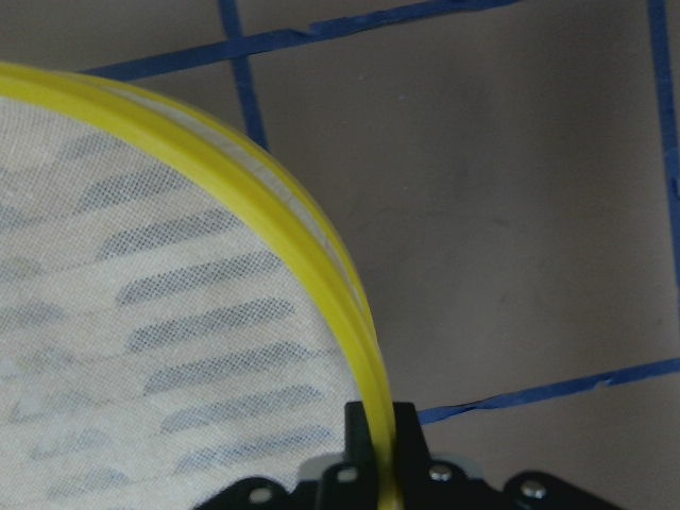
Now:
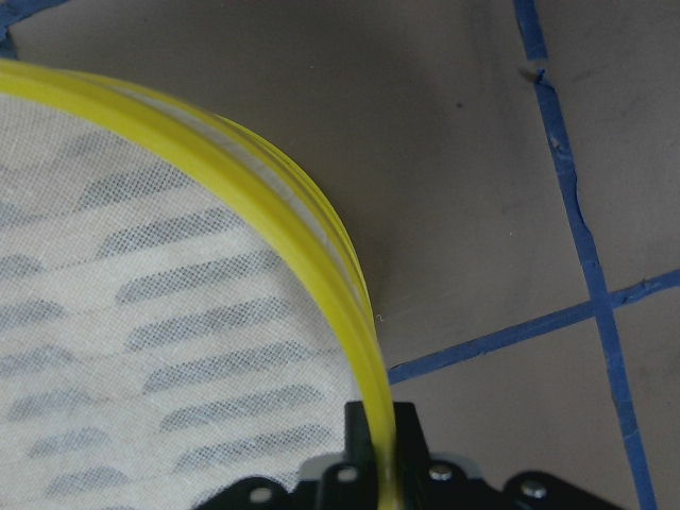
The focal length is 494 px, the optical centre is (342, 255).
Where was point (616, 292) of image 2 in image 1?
hidden
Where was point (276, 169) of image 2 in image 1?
moved
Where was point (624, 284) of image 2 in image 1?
hidden
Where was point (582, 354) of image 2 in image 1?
hidden
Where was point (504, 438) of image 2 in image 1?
out of view
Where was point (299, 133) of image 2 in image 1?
hidden
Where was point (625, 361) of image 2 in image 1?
hidden
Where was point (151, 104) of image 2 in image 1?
moved
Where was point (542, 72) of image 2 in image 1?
hidden
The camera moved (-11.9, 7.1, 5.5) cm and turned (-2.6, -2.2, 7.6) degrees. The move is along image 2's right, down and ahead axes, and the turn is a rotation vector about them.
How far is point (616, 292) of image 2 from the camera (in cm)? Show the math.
Same point in image 1: hidden, so can't triangulate
Depth ≈ 26.2 cm
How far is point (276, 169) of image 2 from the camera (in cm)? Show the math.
Same point in image 1: it moved, so can't triangulate
Depth ≈ 14.6 cm
